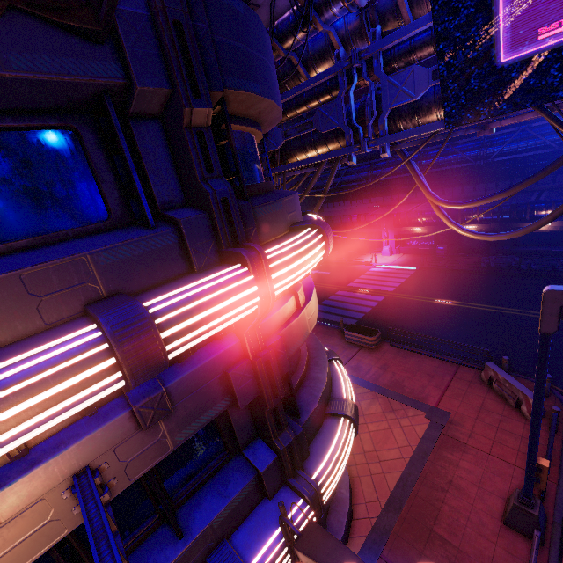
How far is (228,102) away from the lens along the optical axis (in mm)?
4469

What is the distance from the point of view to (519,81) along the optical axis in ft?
17.8

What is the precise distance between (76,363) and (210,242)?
2.16 meters

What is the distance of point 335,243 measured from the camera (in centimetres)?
3925

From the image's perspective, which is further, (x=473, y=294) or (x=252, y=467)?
(x=473, y=294)

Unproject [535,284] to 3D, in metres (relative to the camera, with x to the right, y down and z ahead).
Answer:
(18.37, 0.22, 20.38)

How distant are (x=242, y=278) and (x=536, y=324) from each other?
65.4 ft

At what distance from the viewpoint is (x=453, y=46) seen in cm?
568

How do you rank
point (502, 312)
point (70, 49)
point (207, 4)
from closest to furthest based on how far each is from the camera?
1. point (70, 49)
2. point (207, 4)
3. point (502, 312)

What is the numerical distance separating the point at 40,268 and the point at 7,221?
897 mm

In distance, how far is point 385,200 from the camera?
3142 centimetres

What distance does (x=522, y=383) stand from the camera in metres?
12.4

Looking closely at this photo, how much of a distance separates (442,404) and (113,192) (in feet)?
46.5

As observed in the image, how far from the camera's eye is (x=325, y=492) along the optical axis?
18.4 ft

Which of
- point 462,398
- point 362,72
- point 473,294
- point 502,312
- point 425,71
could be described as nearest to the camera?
point 425,71

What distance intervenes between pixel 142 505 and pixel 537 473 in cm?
933

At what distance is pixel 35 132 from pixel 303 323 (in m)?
5.04

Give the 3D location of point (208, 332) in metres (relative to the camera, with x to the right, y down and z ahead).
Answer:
(-0.88, 0.62, 3.41)

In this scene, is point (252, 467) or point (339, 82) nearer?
point (252, 467)

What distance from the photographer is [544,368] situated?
245 inches

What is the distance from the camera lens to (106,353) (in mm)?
2615

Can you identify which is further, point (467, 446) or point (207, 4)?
point (467, 446)

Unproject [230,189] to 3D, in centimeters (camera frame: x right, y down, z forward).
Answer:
(-73, -130, 397)
